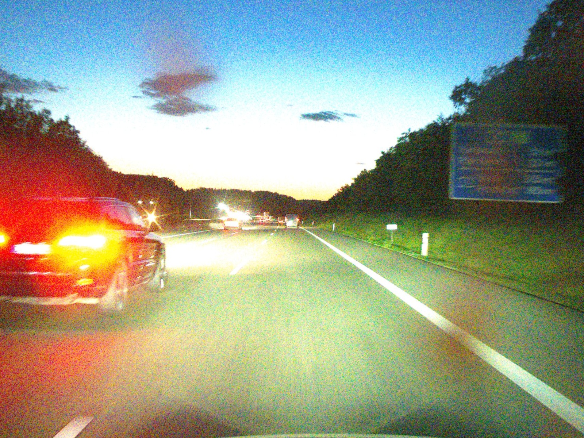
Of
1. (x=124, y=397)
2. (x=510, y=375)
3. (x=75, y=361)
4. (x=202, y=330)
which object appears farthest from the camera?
(x=202, y=330)

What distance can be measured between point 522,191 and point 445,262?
552 cm

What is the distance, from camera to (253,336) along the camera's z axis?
299 inches

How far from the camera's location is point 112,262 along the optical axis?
27.1 feet

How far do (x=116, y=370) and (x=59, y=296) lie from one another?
4.18 ft

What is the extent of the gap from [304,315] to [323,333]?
1.46 metres

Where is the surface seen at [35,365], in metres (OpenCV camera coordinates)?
(-2.54, 1.38, 5.91)

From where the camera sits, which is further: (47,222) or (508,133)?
(508,133)

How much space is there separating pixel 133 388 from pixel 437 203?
131 feet

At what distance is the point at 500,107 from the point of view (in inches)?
1140

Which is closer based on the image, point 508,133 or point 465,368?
point 465,368

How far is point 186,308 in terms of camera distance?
32.6 feet

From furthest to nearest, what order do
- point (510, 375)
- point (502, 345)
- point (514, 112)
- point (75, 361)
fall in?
1. point (514, 112)
2. point (502, 345)
3. point (75, 361)
4. point (510, 375)

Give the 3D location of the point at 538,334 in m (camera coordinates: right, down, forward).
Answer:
(3.40, 1.52, 8.05)

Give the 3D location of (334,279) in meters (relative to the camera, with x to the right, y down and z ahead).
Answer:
(1.08, 1.45, 14.85)

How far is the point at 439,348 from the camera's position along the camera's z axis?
7098 millimetres

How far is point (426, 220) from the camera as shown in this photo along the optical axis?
44834 mm

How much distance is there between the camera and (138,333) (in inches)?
308

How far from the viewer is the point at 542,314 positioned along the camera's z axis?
9.94 metres

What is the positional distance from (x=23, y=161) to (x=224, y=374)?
80885 mm

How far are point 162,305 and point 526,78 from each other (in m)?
24.2

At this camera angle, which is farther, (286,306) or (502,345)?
(286,306)

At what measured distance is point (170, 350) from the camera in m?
6.74
